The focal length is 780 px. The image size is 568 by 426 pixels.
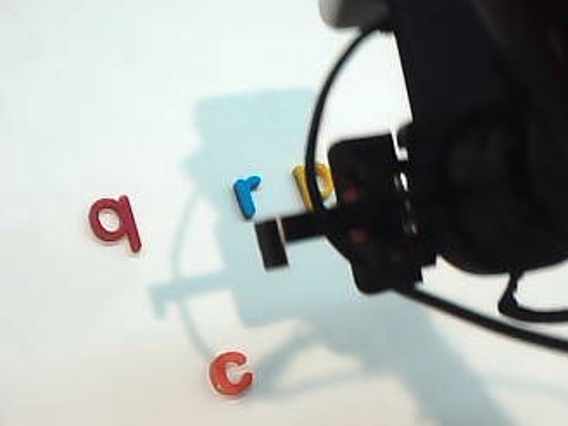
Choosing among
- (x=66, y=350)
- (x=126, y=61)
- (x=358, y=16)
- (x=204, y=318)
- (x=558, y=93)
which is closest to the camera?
(x=558, y=93)

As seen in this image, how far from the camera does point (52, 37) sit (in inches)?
18.65

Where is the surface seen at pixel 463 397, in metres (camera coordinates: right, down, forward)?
(0.112, 0.116, 0.477)

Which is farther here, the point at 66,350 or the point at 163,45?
the point at 163,45

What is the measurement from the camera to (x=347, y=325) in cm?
46.9

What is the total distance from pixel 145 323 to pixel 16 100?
0.460 feet

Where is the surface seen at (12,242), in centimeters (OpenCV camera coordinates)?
(-14.0, 1.6, 42.8)

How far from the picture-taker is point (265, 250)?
0.856 feet

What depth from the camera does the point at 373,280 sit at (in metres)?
0.28

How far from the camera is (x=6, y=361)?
0.41 m

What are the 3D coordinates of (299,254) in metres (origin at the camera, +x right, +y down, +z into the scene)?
(0.009, 0.025, 0.475)

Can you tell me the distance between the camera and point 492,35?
20.4 cm

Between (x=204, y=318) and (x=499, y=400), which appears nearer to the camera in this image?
(x=204, y=318)

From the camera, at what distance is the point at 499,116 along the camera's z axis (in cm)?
24.3

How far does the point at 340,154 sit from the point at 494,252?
2.65 inches

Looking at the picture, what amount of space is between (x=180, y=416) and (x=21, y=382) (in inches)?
3.17

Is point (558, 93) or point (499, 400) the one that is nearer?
point (558, 93)

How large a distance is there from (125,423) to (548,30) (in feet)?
1.02

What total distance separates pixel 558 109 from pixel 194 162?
306 mm

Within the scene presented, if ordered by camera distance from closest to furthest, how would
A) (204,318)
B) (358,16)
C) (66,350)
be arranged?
(358,16) → (66,350) → (204,318)

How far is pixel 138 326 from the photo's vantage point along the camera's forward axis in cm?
43.2

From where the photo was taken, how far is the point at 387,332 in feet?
1.56

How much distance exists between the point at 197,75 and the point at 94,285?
146mm
